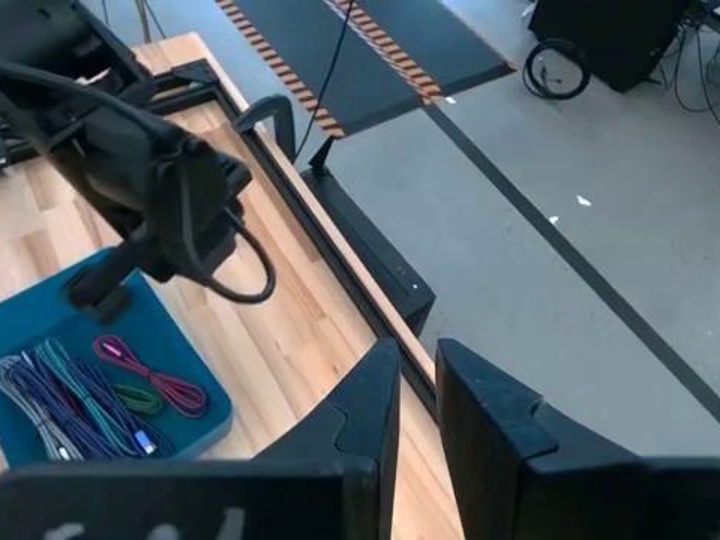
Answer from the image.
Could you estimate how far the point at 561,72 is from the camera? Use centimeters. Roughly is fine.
Its depth is about 240 cm.
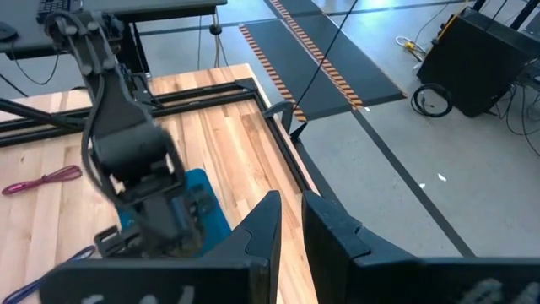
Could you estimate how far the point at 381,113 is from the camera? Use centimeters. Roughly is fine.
Its depth is about 223 cm.
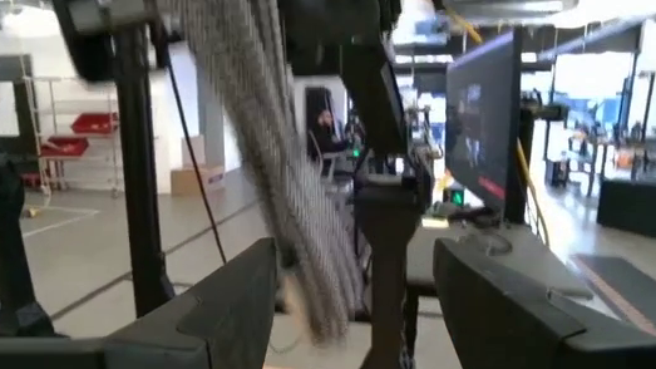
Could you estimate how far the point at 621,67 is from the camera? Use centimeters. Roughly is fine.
Its depth is about 516 cm.
